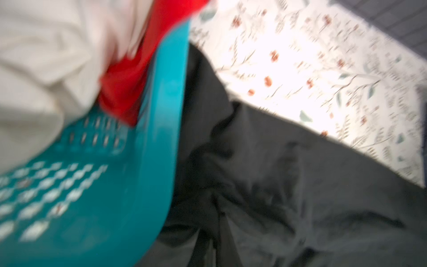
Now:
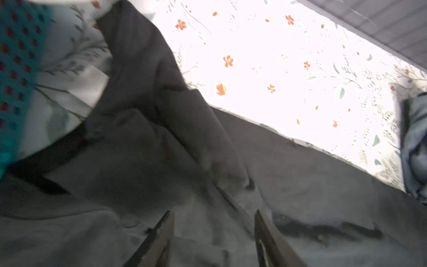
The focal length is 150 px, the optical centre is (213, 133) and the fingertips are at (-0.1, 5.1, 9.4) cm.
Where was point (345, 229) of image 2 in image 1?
[373, 219]
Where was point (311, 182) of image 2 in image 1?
[341, 174]
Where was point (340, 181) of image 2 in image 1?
[367, 174]
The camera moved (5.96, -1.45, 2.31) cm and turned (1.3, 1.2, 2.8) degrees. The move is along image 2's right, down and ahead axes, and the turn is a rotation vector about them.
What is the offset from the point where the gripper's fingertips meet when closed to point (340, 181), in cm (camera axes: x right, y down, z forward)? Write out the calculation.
Same point in image 1: (367, 174)
Lens distortion: small
Without the rotation = (367, 174) rotated by (-1.3, -1.2, -2.8) degrees = (363, 169)
Parallax in x = 363 - 340 = 23 px
Pixels from centre = 363 - 213 = 150 px
Depth = (focal length * move right - pixels from centre * move ahead) / parallax = (150 * 5.96 - 150 * 2.31) / 23 = (894 - 346.5) / 23 = 547.5 / 23 = 23.8 cm
Right of the camera ~ 20.3 cm
Down from the camera ~ 7.1 cm
From the fingertips = (right, down, depth) - fingertips = (20.3, 7.1, 23.8) - (-0.1, 5.1, 9.4) = (20.4, 2.0, 14.4) cm
Between the fingers? no
